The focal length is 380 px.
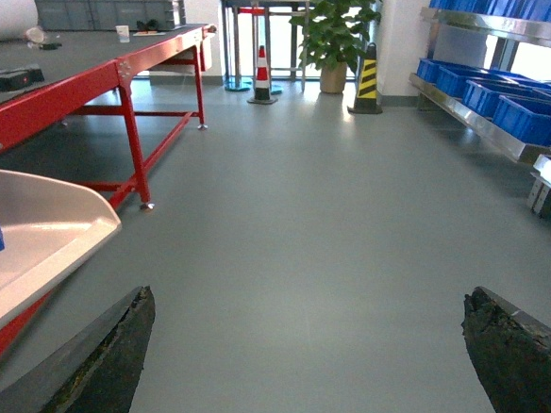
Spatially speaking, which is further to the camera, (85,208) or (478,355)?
(85,208)

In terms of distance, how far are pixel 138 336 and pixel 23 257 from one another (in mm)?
235

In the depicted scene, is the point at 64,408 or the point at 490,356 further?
the point at 490,356

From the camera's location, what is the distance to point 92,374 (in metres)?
0.070

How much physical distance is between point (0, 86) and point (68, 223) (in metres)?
1.123

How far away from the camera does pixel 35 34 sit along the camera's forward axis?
207.4 cm

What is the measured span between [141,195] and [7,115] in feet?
3.527

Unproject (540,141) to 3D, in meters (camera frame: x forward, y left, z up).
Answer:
(2.042, -1.426, 0.349)

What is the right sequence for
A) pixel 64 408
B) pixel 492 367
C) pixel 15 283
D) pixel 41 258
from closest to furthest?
pixel 64 408 < pixel 492 367 < pixel 15 283 < pixel 41 258

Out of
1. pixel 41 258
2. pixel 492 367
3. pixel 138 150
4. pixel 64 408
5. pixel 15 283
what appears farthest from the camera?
pixel 138 150

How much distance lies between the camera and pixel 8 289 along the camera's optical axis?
0.225 m

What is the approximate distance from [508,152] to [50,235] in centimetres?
235.1

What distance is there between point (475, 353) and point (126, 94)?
74.66 inches

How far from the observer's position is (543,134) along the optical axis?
2025 millimetres

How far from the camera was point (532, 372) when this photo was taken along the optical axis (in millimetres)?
74

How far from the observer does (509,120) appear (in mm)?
2170

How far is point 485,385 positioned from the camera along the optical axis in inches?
3.45

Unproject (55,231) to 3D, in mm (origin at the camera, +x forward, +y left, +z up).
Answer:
(295, 174, -20)

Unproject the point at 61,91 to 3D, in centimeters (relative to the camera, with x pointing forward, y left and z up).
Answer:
(123.9, 70.4, 37.8)

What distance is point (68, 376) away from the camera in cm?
6.6

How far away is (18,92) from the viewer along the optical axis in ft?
3.624

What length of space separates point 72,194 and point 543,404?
1.043 ft
